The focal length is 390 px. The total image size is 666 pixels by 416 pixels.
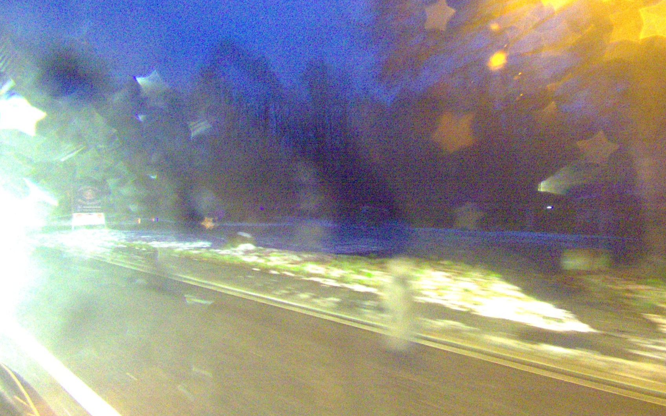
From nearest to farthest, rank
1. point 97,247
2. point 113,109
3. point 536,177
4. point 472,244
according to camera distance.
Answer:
point 97,247, point 472,244, point 113,109, point 536,177

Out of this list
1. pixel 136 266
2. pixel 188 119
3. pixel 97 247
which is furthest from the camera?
pixel 188 119

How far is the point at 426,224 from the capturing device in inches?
1979

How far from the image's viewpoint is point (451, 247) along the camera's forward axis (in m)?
16.0

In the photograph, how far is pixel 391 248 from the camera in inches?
609

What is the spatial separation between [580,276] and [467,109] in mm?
5600

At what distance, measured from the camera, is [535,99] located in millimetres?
11076

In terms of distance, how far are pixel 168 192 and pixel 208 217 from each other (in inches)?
420

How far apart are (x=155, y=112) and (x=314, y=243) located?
62532mm

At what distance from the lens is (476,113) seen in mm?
12080

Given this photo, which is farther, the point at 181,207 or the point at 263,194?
the point at 181,207

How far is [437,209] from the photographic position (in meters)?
57.3

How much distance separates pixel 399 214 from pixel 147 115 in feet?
156

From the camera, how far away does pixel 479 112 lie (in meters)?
12.0

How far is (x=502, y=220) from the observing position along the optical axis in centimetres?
3318

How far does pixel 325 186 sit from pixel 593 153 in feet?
113

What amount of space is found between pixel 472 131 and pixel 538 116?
2976 millimetres

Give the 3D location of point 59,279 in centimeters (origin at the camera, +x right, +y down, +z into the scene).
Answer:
(-564, 143, 815)

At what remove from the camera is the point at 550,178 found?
57059 mm

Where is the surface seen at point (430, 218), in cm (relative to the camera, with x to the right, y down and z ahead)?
(1484, 156, 5971)

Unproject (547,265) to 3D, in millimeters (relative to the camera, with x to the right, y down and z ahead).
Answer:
(5877, 1527, 10766)

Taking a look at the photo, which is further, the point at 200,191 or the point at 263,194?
the point at 200,191

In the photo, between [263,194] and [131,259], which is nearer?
[131,259]
